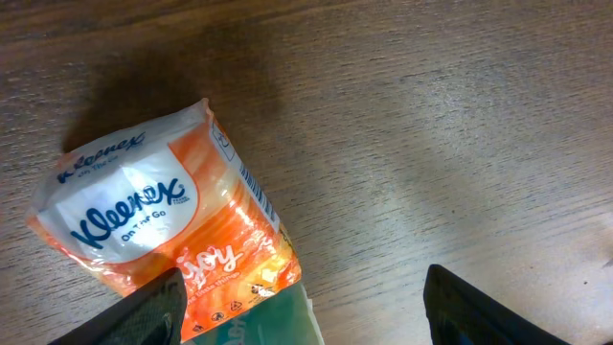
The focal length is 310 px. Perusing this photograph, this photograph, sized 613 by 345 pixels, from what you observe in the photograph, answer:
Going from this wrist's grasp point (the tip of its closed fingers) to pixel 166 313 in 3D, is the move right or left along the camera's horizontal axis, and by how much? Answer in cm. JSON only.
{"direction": "left", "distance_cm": 3.7}

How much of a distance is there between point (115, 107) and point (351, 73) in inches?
3.02

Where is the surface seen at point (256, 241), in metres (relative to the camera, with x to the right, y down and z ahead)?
(-0.017, 0.022, 0.102)

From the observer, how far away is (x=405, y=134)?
0.426 feet

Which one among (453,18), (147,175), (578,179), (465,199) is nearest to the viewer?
(147,175)

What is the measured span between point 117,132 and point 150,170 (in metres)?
0.025

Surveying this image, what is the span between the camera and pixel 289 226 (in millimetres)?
139

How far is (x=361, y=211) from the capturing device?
0.482ft

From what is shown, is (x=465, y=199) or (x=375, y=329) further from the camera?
(x=375, y=329)

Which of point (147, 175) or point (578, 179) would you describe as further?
point (578, 179)

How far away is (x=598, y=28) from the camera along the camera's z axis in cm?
12.8

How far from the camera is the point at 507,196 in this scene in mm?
174

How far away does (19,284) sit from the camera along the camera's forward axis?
0.116m

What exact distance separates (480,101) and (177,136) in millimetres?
121

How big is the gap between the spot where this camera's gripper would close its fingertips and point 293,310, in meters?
0.055

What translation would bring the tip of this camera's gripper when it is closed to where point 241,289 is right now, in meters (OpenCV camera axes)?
(-0.022, 0.008, 0.016)

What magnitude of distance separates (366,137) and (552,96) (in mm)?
93

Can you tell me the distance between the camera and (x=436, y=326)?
8.7 cm

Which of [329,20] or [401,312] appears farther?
[401,312]

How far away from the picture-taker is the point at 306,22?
95 millimetres

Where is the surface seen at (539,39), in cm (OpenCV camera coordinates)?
(9.3, -5.4, 12.3)

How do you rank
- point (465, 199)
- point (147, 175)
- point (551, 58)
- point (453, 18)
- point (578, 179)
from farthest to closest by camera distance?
1. point (578, 179)
2. point (465, 199)
3. point (551, 58)
4. point (453, 18)
5. point (147, 175)

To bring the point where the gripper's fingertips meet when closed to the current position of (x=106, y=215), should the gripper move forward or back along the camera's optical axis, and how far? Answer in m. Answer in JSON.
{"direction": "back", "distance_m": 0.017}

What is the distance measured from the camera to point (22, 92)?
3.33 inches

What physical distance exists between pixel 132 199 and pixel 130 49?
42mm

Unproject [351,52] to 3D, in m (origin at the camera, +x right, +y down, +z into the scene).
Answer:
(0.015, -0.041, 0.104)

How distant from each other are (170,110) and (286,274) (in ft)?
0.232
